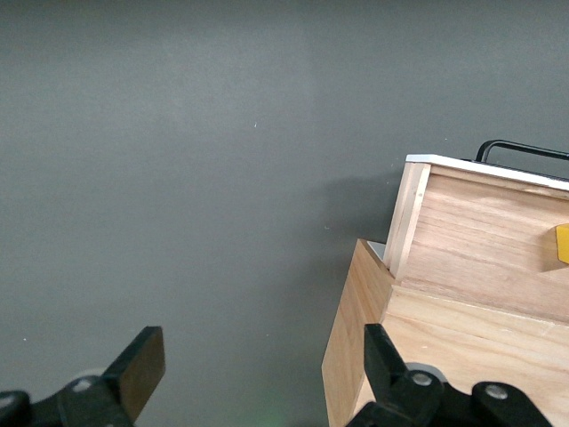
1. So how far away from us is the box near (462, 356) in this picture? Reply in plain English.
Relative to the camera, the box near (462, 356) sits at a depth of 39.1 cm.
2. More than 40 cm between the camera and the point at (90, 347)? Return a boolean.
True
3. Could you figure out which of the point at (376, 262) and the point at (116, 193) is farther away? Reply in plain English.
Between the point at (376, 262) and the point at (116, 193), the greater distance from the camera belongs to the point at (116, 193).
